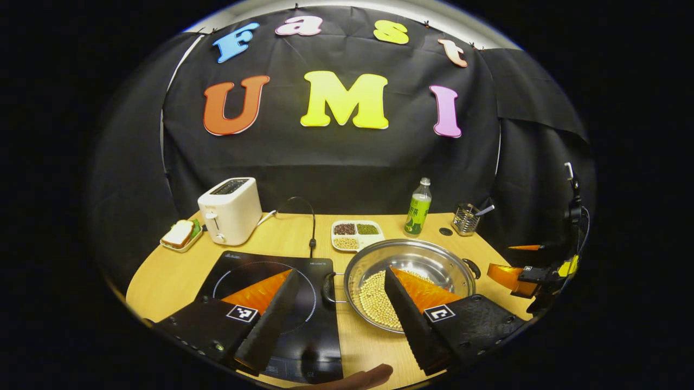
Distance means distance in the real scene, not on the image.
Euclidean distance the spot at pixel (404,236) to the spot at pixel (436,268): 0.209 meters
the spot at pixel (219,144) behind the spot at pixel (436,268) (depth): 0.235 meters
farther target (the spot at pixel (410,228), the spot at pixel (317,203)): The spot at pixel (317,203)
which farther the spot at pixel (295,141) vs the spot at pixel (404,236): The spot at pixel (295,141)
